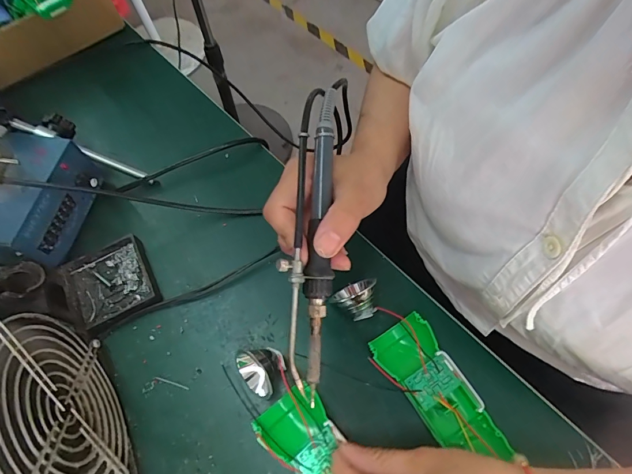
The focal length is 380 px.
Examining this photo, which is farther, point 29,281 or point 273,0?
point 273,0

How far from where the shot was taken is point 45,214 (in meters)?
0.317

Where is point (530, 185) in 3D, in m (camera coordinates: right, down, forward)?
(0.124, -0.029, 0.217)

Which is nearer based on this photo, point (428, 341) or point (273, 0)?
point (428, 341)

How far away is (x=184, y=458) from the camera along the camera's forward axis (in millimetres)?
290

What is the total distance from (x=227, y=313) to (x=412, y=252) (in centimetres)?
18.8

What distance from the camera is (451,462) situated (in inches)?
8.77

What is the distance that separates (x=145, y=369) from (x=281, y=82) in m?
1.122

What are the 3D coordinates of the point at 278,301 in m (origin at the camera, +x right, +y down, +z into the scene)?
(-0.034, 0.060, 0.348)

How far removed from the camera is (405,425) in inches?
11.94

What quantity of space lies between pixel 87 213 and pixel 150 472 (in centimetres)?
23.8

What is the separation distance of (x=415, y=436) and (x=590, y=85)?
26.4 centimetres

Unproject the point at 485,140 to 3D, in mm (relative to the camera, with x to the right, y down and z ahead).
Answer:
(107, -61, 238)

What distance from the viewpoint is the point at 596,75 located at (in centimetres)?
18.0

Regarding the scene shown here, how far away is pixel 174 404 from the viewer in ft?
1.008

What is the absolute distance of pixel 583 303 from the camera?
216mm

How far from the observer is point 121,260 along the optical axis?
1.144 feet

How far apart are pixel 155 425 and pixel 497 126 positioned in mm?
332

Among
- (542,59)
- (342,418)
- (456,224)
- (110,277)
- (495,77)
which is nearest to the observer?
(542,59)

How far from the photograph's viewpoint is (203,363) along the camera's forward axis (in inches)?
12.62

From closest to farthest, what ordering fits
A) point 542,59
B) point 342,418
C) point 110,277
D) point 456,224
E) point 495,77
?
point 542,59, point 495,77, point 456,224, point 342,418, point 110,277

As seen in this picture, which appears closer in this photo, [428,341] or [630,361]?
[630,361]

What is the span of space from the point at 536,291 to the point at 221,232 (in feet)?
0.896
